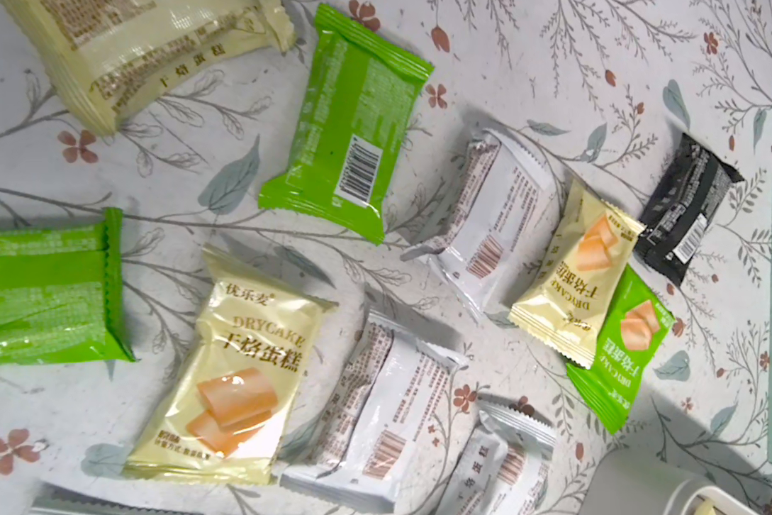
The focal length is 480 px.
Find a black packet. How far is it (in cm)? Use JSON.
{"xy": [700, 177], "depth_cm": 28.9}
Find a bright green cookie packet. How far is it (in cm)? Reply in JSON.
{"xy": [638, 323], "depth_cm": 28.0}
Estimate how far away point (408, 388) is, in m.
0.214
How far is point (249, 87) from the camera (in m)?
0.200
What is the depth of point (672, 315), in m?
0.314
